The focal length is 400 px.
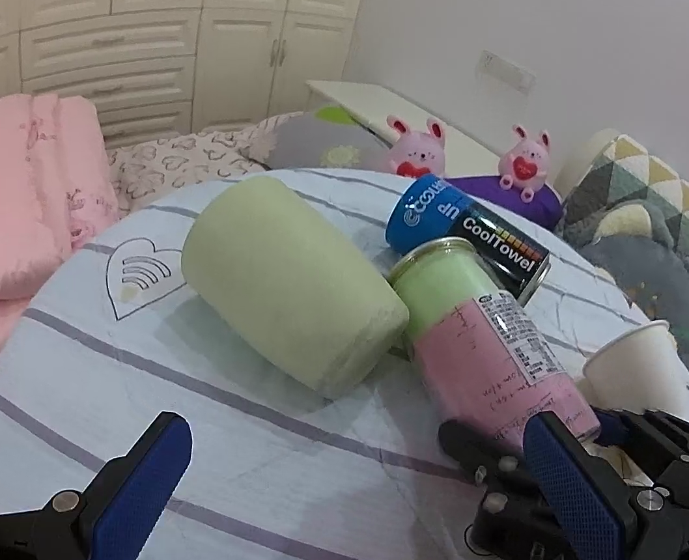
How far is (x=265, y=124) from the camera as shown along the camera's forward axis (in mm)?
1388

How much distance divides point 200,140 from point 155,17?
25.37 inches

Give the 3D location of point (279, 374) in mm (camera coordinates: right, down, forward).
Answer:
(-34, 49, 205)

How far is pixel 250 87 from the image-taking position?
172.6 cm

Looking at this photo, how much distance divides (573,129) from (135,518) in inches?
53.13

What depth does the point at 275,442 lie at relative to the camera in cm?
17.6

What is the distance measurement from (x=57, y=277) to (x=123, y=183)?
987mm

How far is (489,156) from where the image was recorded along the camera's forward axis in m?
1.31

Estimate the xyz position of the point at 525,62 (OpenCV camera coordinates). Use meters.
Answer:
(0.603, -0.744, 1.119)

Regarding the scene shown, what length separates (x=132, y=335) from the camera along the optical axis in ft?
0.65

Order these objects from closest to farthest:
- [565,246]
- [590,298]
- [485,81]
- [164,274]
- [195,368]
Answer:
[195,368] < [164,274] < [590,298] < [565,246] < [485,81]

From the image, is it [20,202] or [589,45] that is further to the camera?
[589,45]

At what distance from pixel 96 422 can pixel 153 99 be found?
5.737 ft

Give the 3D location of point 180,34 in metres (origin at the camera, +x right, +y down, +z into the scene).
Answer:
(-0.697, -1.044, 1.369)

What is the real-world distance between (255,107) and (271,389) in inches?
74.37

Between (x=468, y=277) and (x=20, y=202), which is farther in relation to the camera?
(x=20, y=202)

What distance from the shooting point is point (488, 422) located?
15.8 cm

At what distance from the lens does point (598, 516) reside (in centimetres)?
6.1

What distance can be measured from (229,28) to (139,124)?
0.58 meters

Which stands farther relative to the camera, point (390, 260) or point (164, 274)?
point (390, 260)

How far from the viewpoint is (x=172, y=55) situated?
141.4 centimetres

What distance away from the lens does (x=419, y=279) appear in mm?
214

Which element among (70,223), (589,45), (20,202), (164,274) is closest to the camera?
(164,274)
